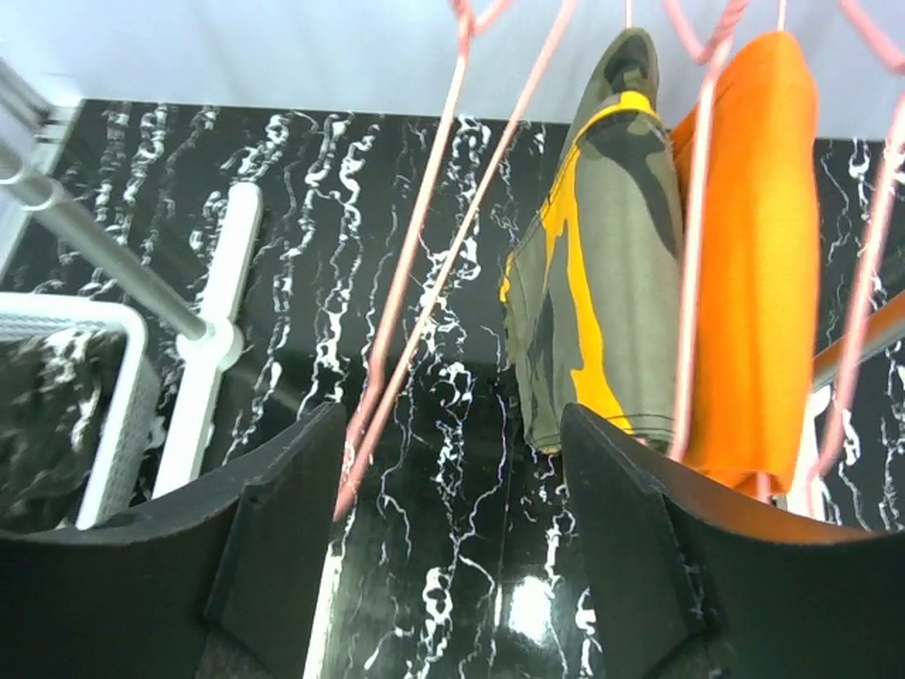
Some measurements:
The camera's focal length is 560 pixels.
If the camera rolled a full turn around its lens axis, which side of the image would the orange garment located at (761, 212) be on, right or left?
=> right
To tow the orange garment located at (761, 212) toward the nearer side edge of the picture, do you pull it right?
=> yes
